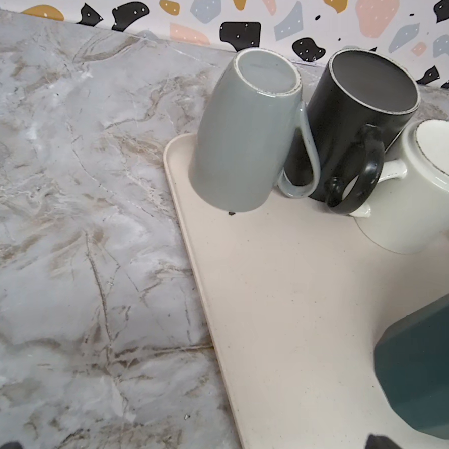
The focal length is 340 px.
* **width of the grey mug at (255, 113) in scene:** 0.088 metres
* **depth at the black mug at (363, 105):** 0.248 metres
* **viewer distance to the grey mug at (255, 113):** 0.234 metres
